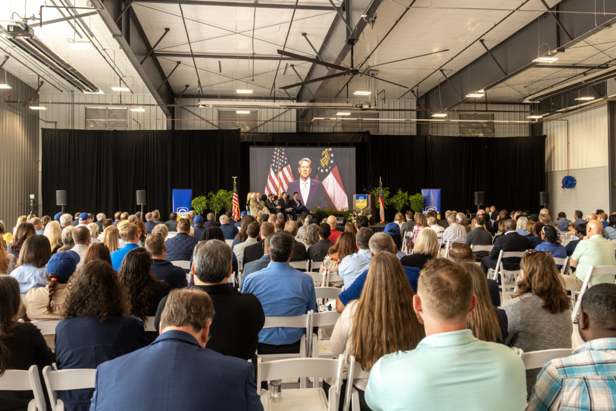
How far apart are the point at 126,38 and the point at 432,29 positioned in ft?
22.3

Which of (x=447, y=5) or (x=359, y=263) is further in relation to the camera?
(x=447, y=5)

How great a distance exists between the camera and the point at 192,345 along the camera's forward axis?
1456mm

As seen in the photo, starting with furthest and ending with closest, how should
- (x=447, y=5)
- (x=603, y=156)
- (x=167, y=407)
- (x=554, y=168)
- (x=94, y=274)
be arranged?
(x=554, y=168) → (x=603, y=156) → (x=447, y=5) → (x=94, y=274) → (x=167, y=407)

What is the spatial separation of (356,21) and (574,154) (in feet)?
40.3

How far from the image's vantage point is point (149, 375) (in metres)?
1.37

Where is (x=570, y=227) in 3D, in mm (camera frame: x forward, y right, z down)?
(8445, 4727, 390)

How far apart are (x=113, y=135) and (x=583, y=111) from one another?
646 inches

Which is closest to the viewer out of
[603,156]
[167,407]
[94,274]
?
[167,407]

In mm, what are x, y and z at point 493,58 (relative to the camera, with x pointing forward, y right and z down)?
(11820, 4676, -3714)

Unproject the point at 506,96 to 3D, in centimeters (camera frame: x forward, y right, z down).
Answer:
(1756, 742, -408)

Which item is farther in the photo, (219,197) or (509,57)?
(219,197)

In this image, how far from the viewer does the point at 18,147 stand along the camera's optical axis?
48.7ft

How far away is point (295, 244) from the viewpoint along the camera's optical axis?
5.62 m

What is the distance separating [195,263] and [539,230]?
20.2ft

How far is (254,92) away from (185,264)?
528 inches

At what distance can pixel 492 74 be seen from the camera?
12547mm

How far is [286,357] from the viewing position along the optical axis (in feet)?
10.2

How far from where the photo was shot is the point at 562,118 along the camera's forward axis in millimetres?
17641

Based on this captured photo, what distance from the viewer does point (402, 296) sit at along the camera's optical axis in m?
2.22

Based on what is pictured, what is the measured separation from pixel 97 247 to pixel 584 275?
501 centimetres

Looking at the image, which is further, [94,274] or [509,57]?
[509,57]

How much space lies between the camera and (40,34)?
11023 millimetres
